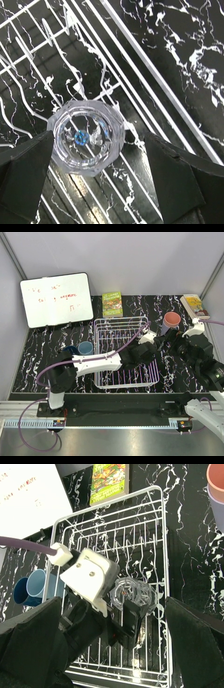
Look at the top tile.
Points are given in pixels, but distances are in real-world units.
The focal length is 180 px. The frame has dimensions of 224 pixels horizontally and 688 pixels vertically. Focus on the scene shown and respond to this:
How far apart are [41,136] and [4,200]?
0.189ft

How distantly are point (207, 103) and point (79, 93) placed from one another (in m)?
0.182

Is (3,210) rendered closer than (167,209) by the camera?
Yes

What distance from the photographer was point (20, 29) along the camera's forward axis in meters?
0.278

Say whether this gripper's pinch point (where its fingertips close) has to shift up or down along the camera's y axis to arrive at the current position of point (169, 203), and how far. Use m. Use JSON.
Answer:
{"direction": "down", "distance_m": 0.029}

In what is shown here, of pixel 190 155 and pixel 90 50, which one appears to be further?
pixel 90 50

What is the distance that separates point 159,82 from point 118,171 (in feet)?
0.455

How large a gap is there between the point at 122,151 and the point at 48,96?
13.6 cm

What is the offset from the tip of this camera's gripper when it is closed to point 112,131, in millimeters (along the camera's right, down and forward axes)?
(11, -4, 4)

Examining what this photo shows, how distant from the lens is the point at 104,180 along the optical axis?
0.844 feet

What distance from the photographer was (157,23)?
0.271 m

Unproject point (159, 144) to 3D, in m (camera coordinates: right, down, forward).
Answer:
(0.030, 0.021, 0.117)

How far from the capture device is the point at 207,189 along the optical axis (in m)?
0.066

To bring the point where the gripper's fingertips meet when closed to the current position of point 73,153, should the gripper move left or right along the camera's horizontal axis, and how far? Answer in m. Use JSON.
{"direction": "left", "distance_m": 0.022}

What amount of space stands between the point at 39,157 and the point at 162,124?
0.611ft

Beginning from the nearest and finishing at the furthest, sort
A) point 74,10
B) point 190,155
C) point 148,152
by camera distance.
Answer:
1. point 190,155
2. point 148,152
3. point 74,10

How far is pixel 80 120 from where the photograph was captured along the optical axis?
15.4 centimetres

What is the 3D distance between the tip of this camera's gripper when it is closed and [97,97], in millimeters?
125

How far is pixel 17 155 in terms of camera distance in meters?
0.089

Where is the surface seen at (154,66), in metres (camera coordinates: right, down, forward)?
(0.061, -0.066, 0.267)

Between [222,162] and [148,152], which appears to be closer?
[148,152]

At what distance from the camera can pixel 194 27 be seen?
0.883ft

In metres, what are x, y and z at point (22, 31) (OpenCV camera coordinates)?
(-0.141, -0.126, 0.278)

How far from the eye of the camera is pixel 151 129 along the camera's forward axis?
0.261 metres

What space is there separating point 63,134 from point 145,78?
159 millimetres

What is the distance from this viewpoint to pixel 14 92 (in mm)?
271

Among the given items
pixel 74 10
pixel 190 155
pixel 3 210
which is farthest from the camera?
pixel 74 10
